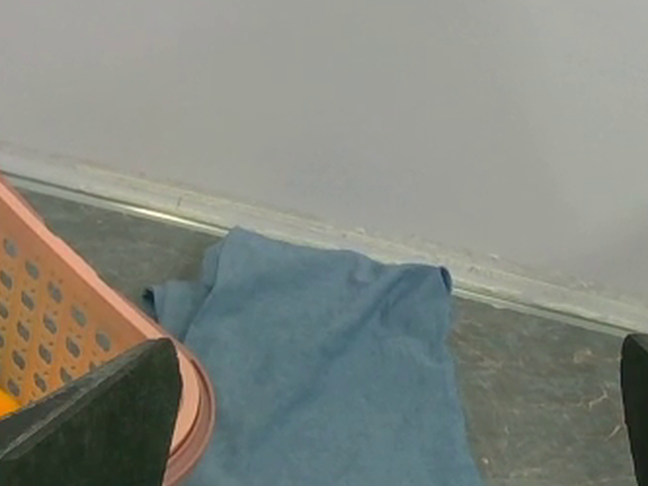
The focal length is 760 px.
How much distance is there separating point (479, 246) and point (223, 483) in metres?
0.43

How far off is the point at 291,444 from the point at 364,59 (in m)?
0.36

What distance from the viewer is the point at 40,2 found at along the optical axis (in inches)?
27.40

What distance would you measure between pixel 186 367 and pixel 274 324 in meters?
0.26

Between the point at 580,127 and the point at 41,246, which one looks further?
the point at 580,127

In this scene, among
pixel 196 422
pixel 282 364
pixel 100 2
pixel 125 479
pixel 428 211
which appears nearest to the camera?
pixel 125 479

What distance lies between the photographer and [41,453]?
0.320 feet

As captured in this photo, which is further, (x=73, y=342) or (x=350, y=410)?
(x=350, y=410)

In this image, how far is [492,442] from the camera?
24.93 inches

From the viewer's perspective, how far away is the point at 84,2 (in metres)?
0.69

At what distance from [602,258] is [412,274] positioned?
26.5cm

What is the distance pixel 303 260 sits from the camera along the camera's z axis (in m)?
0.70

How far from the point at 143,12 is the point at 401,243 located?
0.34 m

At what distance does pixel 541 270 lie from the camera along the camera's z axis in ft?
2.77

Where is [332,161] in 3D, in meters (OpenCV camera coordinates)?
(0.010, -0.082, 0.774)

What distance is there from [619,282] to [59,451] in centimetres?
83.6

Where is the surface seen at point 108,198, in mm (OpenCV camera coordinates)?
(-208, -44, 772)

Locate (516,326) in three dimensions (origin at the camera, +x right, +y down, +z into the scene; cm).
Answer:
(20.2, 8.8, 78.1)

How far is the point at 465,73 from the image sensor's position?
0.72m

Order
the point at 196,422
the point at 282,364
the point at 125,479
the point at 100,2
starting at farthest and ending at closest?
the point at 100,2, the point at 282,364, the point at 196,422, the point at 125,479

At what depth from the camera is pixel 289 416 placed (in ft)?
1.88

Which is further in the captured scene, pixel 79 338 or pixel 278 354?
pixel 278 354

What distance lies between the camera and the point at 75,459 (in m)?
0.11
